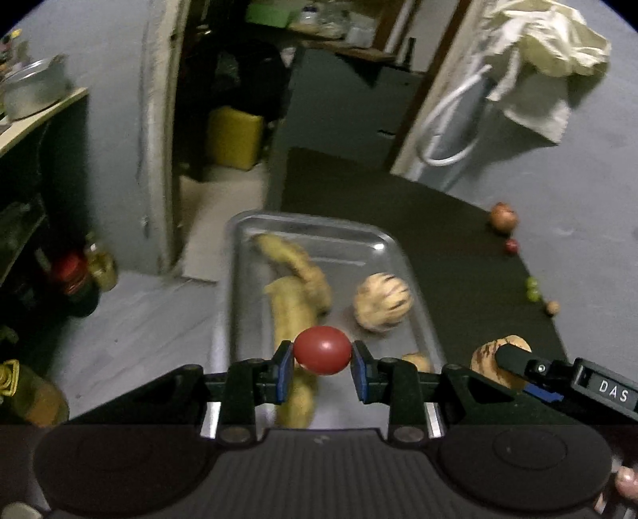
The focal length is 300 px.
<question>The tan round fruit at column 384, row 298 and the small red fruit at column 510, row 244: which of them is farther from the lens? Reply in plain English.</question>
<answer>The small red fruit, by depth.</answer>
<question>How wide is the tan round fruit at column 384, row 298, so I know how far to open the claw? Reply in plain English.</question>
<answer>I'd put it at 56 mm.</answer>
